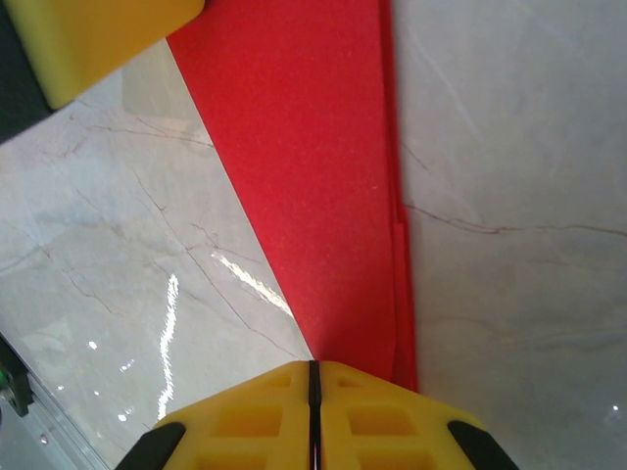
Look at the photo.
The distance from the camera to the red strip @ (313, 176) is 7.9 centimetres.
